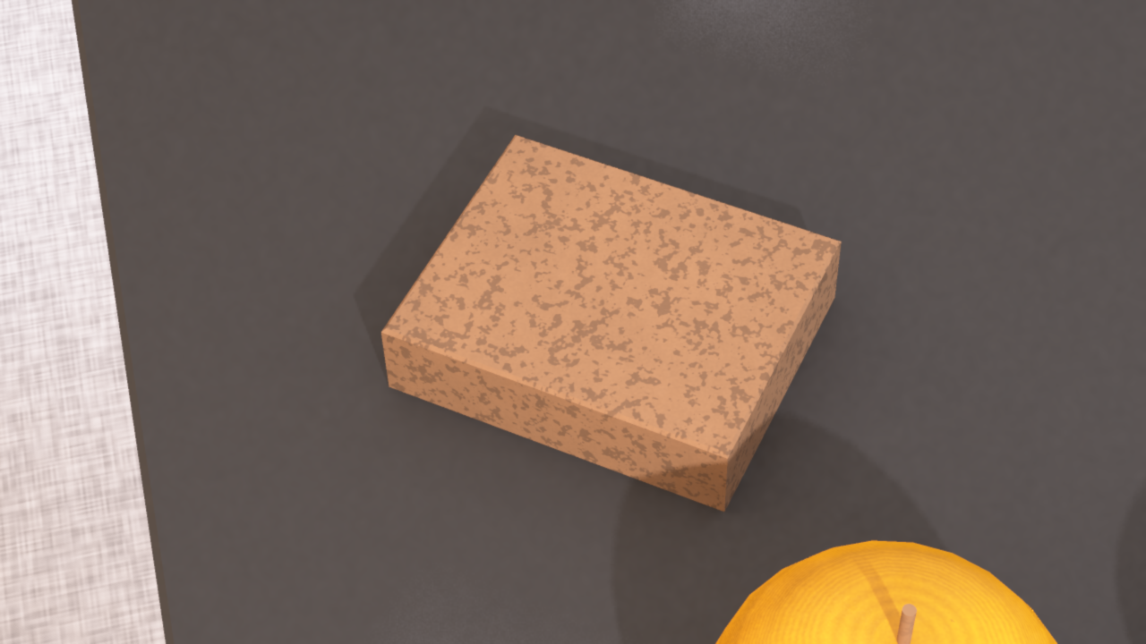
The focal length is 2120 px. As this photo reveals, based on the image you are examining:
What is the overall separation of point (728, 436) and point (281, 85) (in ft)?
0.57

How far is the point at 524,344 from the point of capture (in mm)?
475

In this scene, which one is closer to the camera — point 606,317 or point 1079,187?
point 606,317

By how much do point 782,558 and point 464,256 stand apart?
102 millimetres

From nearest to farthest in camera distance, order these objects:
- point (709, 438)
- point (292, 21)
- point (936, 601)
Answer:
point (936, 601) < point (709, 438) < point (292, 21)

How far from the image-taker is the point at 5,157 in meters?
1.70

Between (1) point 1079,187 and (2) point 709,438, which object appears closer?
(2) point 709,438

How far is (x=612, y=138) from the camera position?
1.789 feet

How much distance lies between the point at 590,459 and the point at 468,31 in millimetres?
147

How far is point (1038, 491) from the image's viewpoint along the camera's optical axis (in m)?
0.47

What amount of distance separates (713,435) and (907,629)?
0.10 meters

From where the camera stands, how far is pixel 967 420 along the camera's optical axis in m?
0.49

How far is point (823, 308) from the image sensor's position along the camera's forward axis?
0.50 meters

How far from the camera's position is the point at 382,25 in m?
0.57

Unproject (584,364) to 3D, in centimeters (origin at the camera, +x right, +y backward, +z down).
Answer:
(0.2, -47.1, 0.9)

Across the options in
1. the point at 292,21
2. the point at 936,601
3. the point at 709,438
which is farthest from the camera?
the point at 292,21

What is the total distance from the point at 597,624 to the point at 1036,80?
20.1 cm

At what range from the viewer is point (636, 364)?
0.47m

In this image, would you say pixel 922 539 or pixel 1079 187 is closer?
pixel 922 539

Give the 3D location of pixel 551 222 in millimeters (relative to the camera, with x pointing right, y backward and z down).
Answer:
(-5, -498, -23)

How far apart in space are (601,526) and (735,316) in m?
0.06

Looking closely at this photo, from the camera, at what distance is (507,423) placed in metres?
0.48

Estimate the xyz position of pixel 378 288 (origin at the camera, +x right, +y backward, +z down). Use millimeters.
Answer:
(-47, -515, -8)
